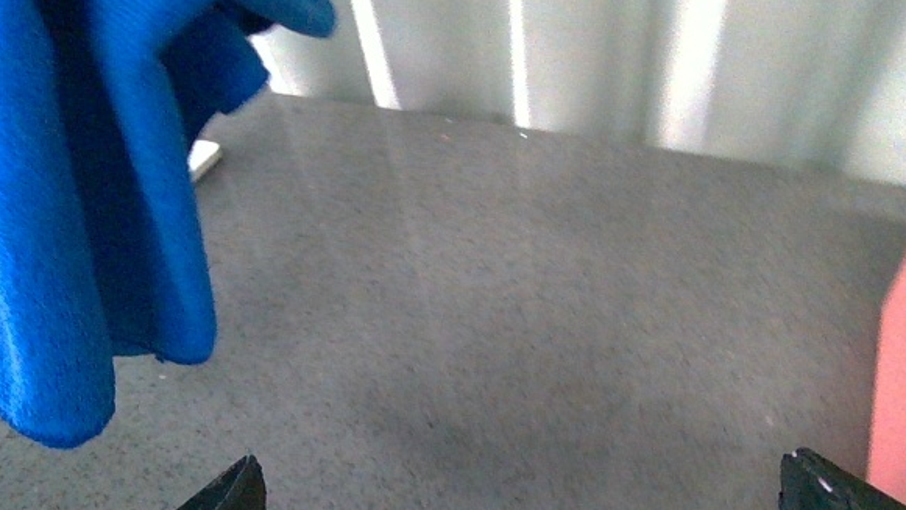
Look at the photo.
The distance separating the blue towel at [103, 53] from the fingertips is 0.120 metres.
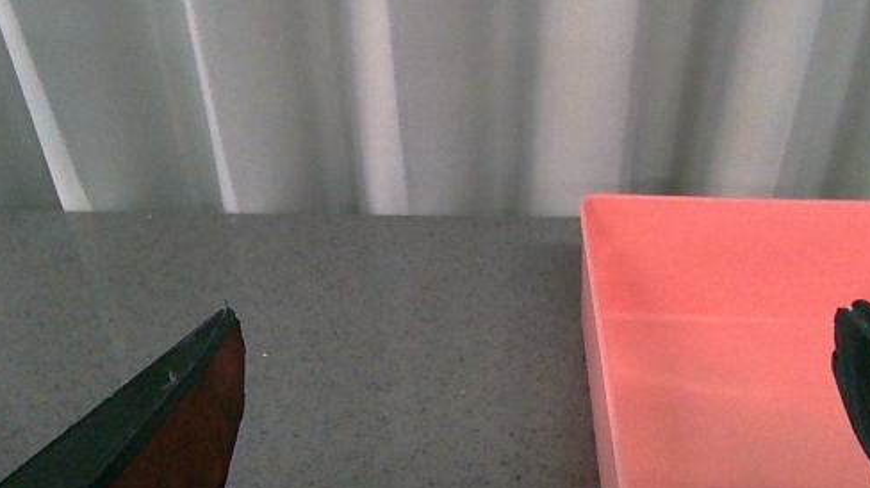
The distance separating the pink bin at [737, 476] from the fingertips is 0.387 metres.
